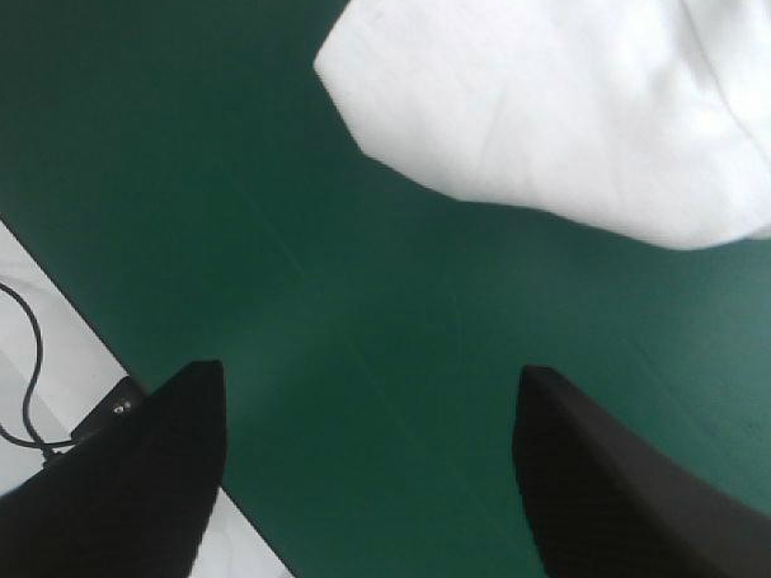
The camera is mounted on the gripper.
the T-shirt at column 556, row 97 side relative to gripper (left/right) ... right
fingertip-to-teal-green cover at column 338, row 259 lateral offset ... left by 1.0 centimetres
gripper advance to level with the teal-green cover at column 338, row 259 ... 8.3 centimetres
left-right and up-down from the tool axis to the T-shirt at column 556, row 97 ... right by 4.6 centimetres / up by 5.2 centimetres
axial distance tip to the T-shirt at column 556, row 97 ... 5.3 centimetres
